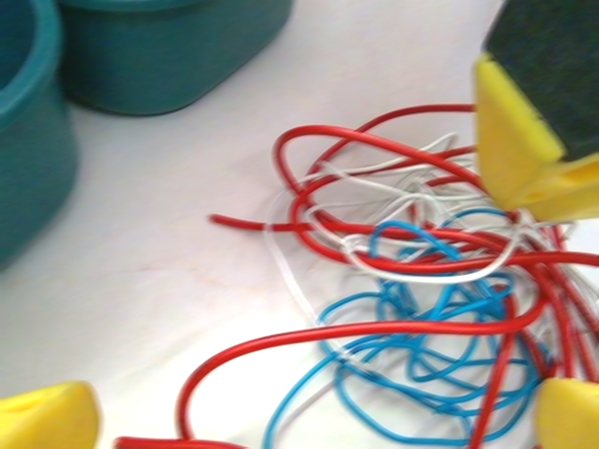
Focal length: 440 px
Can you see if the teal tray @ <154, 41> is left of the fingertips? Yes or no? yes
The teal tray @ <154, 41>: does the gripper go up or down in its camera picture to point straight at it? up
